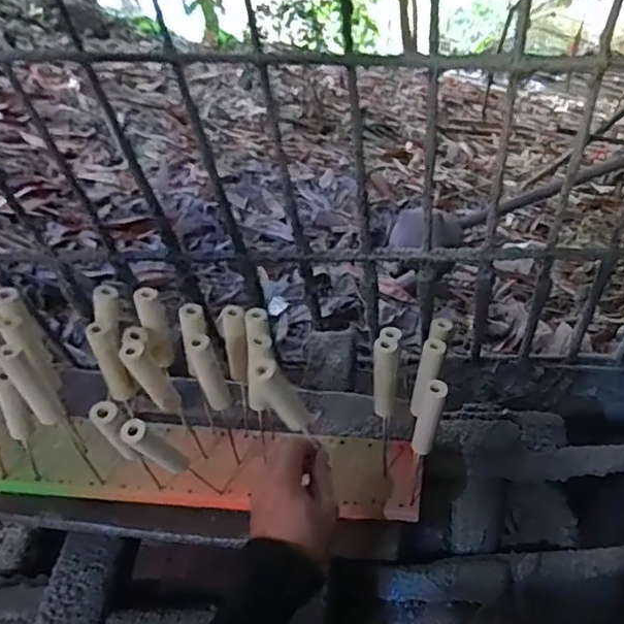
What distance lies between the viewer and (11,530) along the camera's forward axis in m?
0.85

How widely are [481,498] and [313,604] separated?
0.25 m

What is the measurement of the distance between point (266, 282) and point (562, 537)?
1.79 metres

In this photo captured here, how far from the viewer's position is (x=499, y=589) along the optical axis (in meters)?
0.60

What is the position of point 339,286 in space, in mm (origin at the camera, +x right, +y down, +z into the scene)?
(124, -80, 2262)

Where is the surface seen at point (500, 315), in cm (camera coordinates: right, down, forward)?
(76.0, 1.4, 231.3)

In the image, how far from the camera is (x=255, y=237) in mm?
2739

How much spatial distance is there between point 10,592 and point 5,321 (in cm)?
34.5

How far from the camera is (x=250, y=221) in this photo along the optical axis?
9.341 feet

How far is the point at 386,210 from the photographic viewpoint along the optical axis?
2893mm

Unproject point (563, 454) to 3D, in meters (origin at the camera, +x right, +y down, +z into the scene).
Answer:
(0.326, 0.181, 0.709)

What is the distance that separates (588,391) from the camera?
122.4cm

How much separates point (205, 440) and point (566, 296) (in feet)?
7.33

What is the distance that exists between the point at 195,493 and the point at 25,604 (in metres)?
0.26

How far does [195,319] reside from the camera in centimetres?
57.2

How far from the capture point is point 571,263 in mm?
2644

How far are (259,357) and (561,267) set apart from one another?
246.2 centimetres

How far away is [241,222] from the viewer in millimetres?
2845
